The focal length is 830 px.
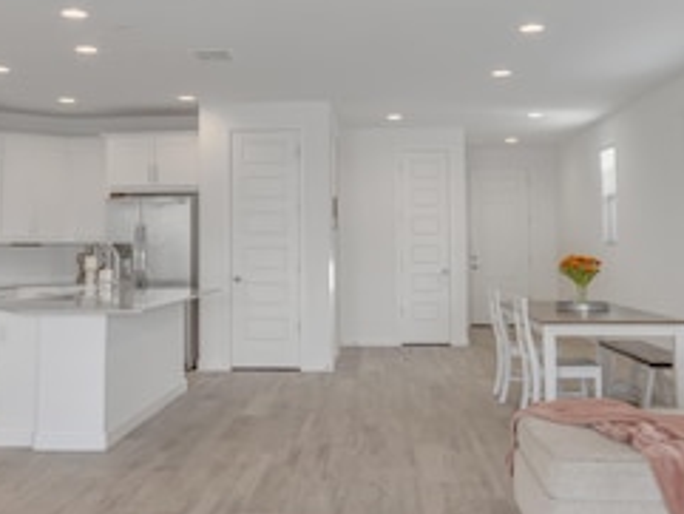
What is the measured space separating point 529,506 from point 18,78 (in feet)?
17.3

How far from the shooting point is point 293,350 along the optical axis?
816cm

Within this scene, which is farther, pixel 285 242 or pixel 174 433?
pixel 285 242

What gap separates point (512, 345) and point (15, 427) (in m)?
3.84

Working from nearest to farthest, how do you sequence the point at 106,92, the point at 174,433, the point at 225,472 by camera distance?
the point at 225,472 → the point at 174,433 → the point at 106,92

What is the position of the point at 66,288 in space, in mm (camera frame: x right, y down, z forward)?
(-2754, 295, 8311)

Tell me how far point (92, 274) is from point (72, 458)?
5.01 feet

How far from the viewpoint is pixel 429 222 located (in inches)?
398

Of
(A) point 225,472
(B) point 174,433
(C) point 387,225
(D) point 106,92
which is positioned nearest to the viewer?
(A) point 225,472

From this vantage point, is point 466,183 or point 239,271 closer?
point 239,271

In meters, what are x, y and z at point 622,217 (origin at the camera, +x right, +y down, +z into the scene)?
(2.92, -0.43, 8.75)

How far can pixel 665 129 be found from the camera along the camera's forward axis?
24.3 ft

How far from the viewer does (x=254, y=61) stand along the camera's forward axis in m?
6.15

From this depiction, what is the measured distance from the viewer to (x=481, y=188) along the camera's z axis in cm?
1166

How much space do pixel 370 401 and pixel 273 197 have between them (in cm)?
235

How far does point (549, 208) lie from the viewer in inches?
458

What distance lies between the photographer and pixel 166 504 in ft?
13.5

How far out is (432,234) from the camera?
10.1 metres

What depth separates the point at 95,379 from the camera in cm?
513

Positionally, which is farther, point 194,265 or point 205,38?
point 194,265

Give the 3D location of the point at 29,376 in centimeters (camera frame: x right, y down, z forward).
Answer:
(-196, 73, 525)

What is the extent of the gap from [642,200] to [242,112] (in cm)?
395

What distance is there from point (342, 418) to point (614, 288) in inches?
168
